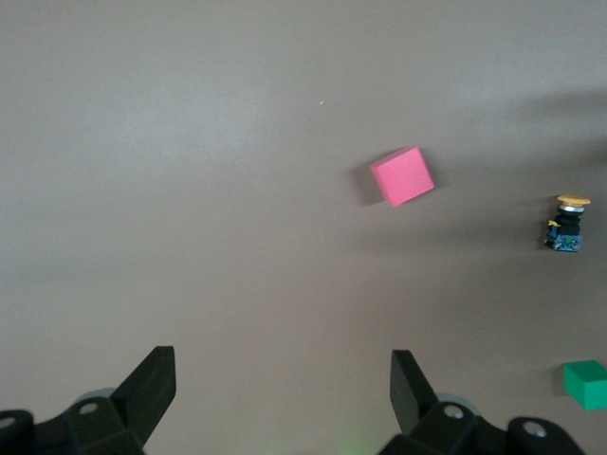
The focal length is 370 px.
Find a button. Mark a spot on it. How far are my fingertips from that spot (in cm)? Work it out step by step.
Where the fingertips would meet: at (283, 370), depth ≈ 16.4 cm
Button: at (566, 226), depth ≈ 52.4 cm
Ahead = object depth − fingertip depth = 52.4 − 16.4 = 36.0 cm
Right of the fingertips ≈ 38.5 cm
Down from the fingertips ≈ -7.0 cm
Distance = √(ahead² + right² + down²) = √(36.0² + 38.5² + (-7.0)²) = 53.2 cm
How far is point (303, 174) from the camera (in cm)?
54.9
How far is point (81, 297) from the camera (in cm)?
61.3
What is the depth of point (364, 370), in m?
0.621
